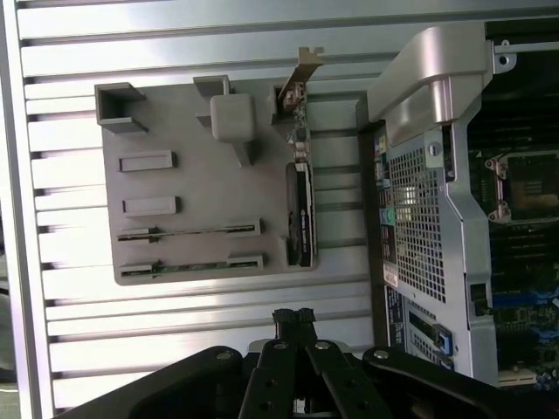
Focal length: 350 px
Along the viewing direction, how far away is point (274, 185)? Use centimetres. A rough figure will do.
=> Close to 36 cm.
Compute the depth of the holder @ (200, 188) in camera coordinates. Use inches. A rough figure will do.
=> It's 14 in away.
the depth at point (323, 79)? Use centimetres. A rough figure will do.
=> The depth is 37 cm.
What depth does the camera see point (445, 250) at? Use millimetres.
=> I'd estimate 227 mm.
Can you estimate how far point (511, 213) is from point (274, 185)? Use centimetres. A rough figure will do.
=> It's about 25 cm.
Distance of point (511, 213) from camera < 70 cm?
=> yes
